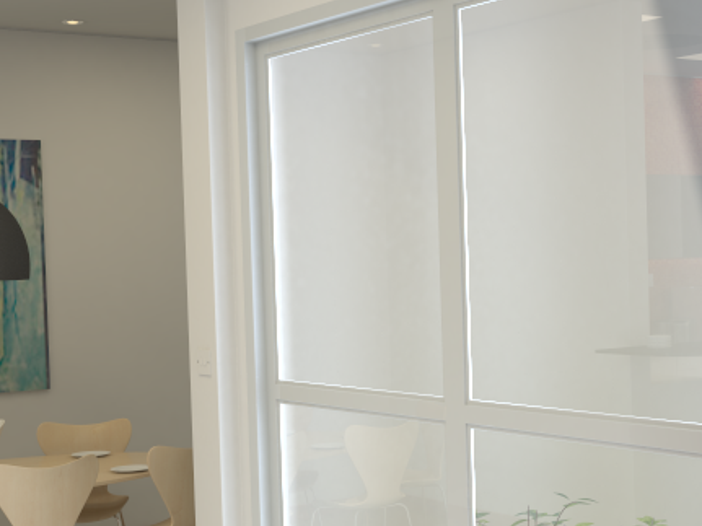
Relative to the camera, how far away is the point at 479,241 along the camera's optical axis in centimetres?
473

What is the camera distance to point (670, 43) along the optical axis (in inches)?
156

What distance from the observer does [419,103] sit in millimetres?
5007

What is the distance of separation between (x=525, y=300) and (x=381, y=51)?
118 cm

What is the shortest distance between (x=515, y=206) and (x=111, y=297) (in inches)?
197

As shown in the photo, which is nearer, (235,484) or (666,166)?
(666,166)

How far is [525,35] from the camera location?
4.51 metres

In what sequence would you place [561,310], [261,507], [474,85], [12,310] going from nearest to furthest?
[561,310] < [474,85] < [261,507] < [12,310]

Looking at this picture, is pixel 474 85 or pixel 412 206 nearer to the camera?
pixel 474 85

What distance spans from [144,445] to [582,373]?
5366mm

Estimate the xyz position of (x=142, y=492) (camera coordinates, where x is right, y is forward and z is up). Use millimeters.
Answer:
(-1312, 9216, -1454)

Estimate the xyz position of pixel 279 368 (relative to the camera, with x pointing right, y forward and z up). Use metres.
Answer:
(-0.29, 5.90, -0.43)

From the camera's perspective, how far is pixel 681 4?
12.9ft

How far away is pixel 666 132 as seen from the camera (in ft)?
13.1

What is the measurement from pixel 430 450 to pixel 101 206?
4593mm

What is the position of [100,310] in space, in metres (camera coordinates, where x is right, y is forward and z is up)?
(-1.55, 9.09, -0.30)

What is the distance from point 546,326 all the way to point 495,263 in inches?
12.6

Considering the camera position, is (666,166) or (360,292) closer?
(666,166)

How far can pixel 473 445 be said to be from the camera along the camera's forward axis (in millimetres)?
4796

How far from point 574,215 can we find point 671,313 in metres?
0.50

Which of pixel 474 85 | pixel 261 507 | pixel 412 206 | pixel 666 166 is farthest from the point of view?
pixel 261 507

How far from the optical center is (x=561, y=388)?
440 centimetres

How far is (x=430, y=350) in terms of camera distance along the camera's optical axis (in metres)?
4.99
